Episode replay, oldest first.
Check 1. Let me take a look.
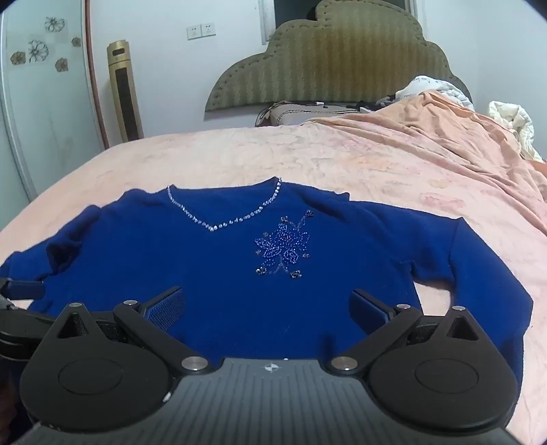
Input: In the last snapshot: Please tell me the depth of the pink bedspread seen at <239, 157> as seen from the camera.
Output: 52.9 centimetres.
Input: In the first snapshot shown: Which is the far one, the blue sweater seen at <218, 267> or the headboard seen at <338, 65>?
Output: The headboard.
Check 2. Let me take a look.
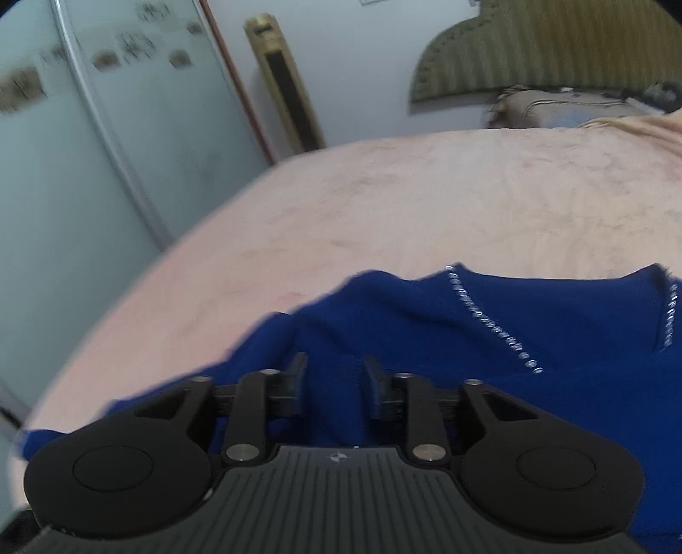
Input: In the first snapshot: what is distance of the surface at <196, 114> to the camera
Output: 142.3 centimetres.
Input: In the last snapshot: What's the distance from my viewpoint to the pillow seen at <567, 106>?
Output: 66.2 centimetres.
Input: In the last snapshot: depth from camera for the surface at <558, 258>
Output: 22.9 centimetres.
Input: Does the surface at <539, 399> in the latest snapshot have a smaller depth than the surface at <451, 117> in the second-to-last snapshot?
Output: Yep.
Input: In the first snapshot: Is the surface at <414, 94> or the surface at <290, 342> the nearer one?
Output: The surface at <290, 342>.
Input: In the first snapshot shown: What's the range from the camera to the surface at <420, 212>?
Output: 29.5 centimetres.
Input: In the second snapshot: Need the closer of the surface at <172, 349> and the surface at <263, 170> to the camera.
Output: The surface at <172, 349>.
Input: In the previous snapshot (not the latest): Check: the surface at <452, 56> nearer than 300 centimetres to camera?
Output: Yep.
